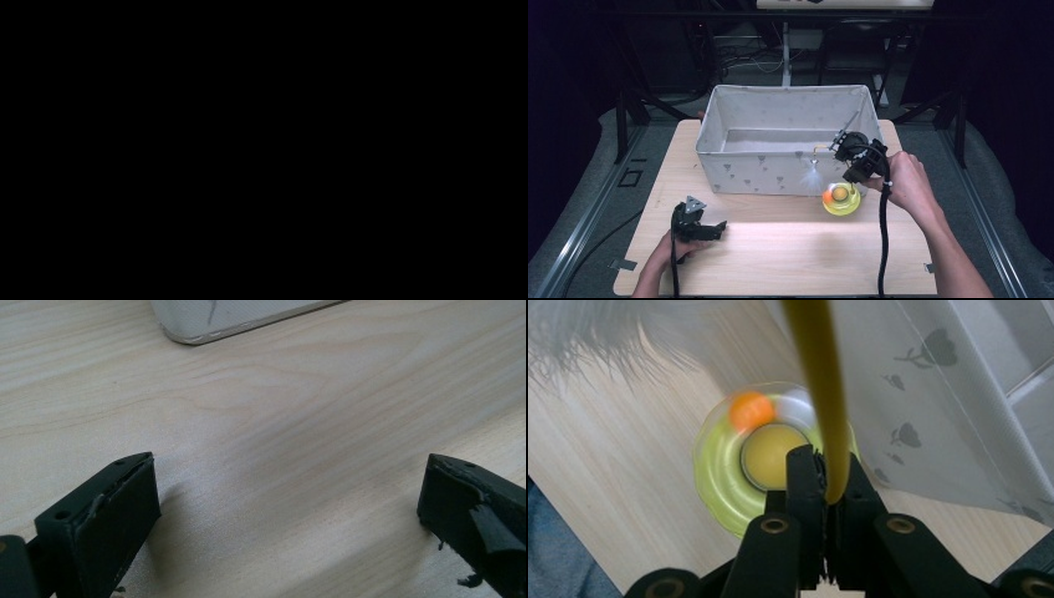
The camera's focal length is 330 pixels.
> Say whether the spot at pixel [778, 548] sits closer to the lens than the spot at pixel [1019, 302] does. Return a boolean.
true
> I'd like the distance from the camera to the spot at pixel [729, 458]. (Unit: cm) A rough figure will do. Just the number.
16
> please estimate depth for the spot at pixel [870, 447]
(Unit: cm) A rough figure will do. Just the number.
30
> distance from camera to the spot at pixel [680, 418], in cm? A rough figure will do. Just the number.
31
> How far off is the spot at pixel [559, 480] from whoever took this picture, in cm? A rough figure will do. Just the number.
30
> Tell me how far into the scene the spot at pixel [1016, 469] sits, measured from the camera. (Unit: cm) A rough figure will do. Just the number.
16
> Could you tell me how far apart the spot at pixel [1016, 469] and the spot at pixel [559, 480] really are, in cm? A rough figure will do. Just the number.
35
